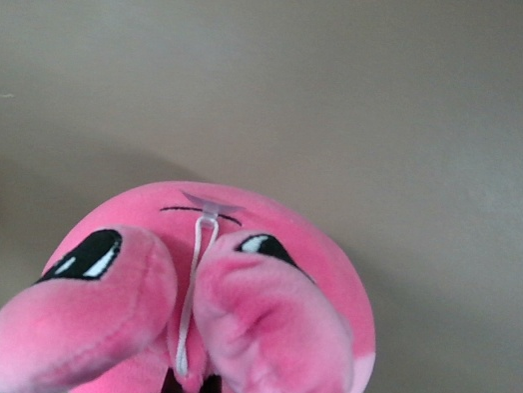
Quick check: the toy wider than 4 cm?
Yes.
